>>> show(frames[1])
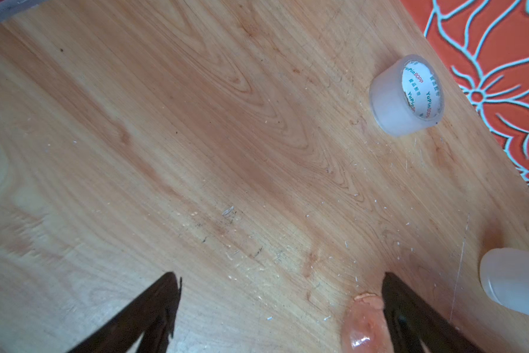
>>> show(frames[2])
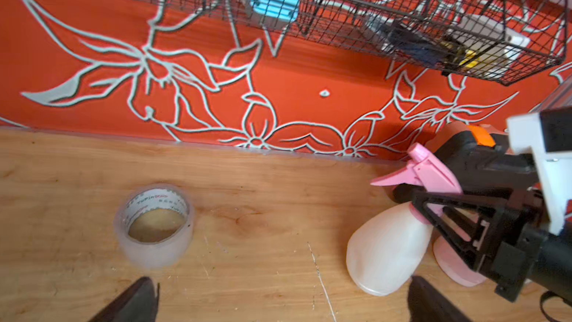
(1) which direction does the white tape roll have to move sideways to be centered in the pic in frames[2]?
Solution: right
